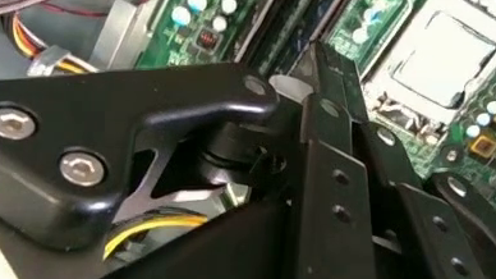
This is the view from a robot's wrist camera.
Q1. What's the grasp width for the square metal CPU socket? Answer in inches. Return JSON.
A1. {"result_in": 2.1}

